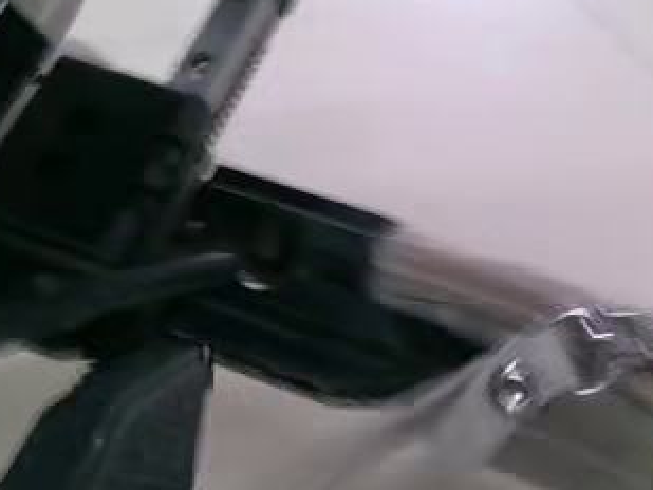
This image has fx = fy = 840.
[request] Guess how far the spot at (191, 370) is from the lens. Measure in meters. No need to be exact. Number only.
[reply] 0.09
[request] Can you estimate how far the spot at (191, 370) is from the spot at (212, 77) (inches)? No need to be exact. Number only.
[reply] 3
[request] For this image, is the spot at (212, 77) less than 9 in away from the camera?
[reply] Yep
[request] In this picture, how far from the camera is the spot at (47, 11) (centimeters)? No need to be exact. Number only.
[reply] 12
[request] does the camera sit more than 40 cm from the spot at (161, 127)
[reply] Nope
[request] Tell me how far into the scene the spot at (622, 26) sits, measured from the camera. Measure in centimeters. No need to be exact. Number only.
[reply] 43
